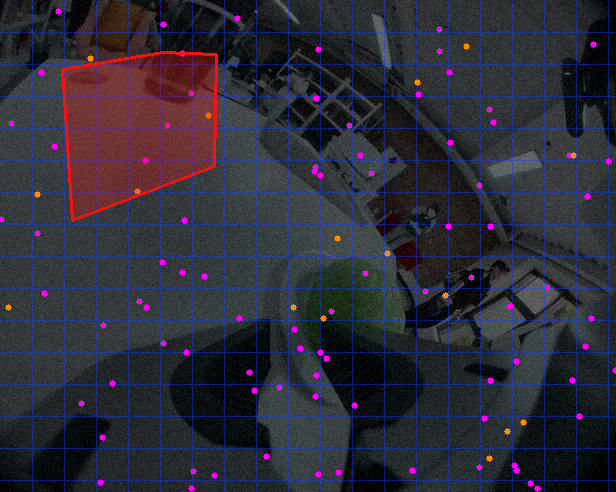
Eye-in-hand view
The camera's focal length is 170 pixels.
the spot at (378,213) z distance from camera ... 3.64 metres
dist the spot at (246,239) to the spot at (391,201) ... 3.94 metres
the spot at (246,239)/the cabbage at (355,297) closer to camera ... The cabbage at (355,297)
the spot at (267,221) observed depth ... 0.17 metres
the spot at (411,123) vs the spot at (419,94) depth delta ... 0.50 metres
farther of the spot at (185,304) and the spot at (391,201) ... The spot at (391,201)
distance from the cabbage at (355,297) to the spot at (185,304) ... 0.11 metres
